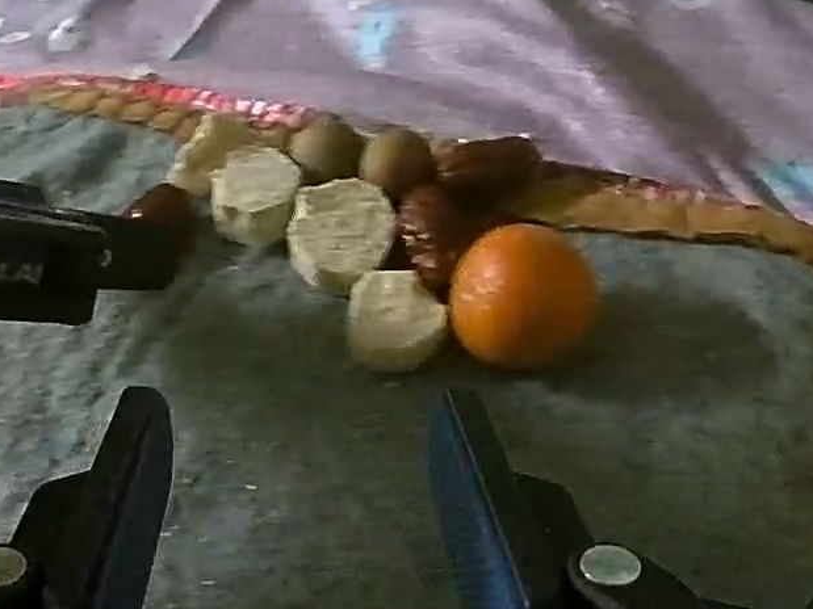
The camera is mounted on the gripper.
Tell me the width of the orange @ x=524, y=297 in the real world. In mm, please. Use a full sentence.
From the image, the width of the orange @ x=524, y=297 is estimated at 34 mm.
Would you say the orange @ x=524, y=297 or the small brown fruit @ x=473, y=167 is farther from the camera? Use a full sentence.
For the orange @ x=524, y=297 versus the small brown fruit @ x=473, y=167, the deeper object is the small brown fruit.
